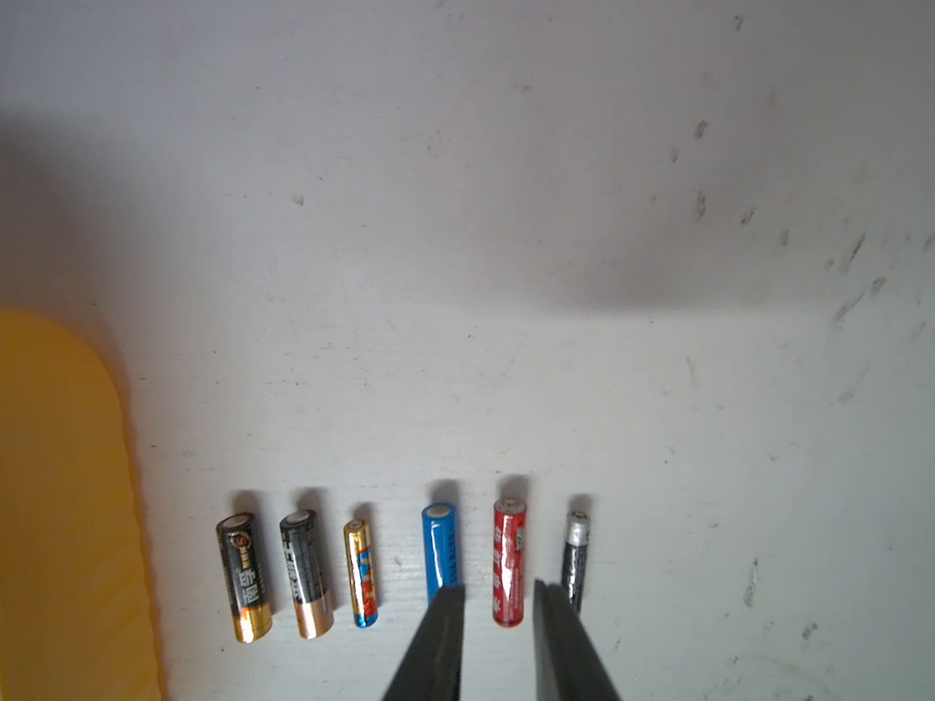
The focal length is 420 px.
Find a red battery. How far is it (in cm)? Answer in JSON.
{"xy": [511, 507], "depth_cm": 16.4}
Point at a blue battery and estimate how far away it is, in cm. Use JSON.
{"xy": [441, 512], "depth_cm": 16.5}
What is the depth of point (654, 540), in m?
0.17
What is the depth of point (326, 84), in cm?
15.1
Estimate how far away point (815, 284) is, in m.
0.16
